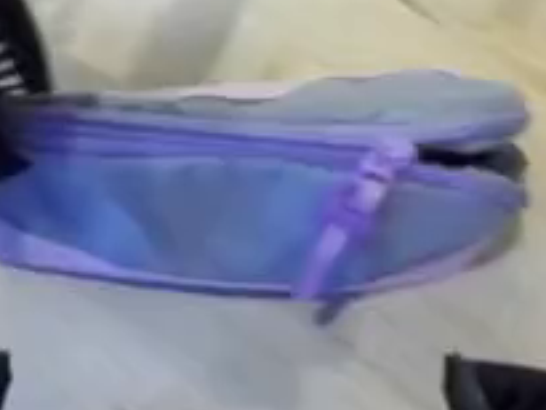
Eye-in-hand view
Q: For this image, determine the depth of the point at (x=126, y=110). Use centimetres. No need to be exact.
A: 32 cm
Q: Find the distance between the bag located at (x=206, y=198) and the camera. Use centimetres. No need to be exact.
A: 33 cm
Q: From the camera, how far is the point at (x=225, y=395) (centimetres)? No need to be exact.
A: 39 cm
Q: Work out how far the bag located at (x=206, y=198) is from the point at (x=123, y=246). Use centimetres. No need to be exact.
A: 4 cm
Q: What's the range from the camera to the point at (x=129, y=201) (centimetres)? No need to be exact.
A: 33 cm
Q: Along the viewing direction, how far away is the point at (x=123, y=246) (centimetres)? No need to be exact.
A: 35 cm
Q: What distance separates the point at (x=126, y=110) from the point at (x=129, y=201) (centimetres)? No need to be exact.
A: 3 cm
